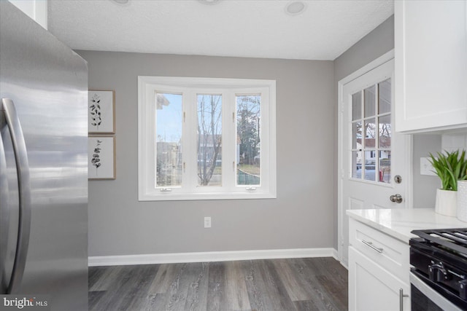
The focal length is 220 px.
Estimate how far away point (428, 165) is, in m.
1.498
